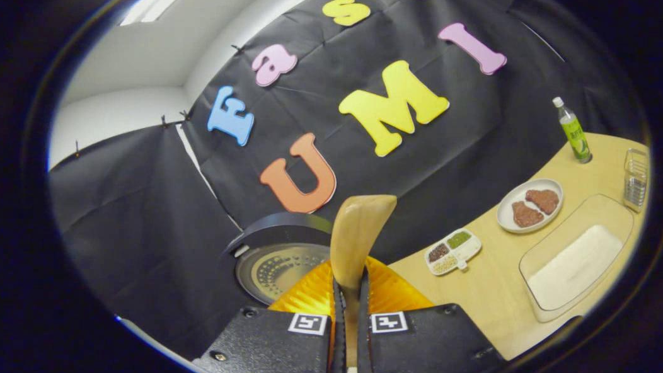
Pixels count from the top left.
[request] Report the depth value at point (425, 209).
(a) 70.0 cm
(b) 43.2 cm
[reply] (a)
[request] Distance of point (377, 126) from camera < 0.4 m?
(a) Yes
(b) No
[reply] (b)
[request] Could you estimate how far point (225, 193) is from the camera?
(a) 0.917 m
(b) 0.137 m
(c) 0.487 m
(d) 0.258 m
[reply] (a)
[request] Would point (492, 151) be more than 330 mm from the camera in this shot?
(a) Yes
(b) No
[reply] (a)
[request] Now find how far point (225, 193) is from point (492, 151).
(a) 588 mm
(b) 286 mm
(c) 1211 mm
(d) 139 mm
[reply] (c)
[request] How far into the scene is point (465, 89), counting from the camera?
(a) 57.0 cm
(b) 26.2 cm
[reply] (a)
